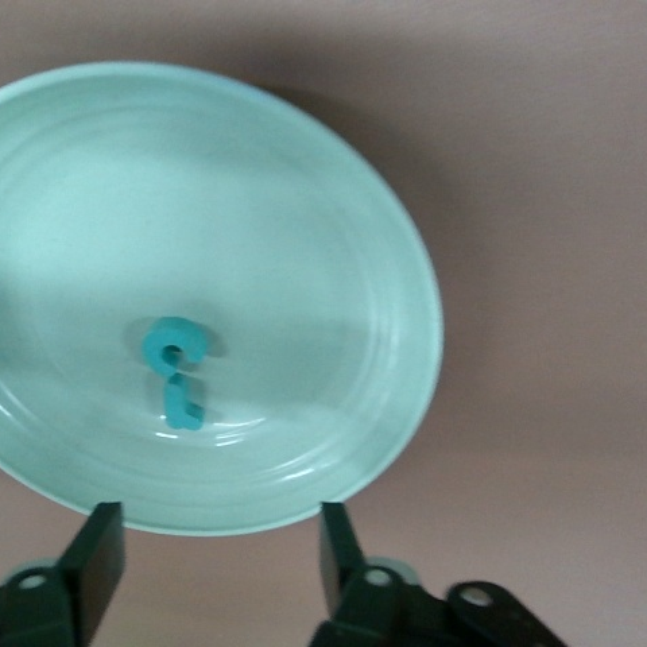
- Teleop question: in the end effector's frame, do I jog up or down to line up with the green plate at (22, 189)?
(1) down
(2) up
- (2) up
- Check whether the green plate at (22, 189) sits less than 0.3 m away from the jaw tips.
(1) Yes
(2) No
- (1) Yes
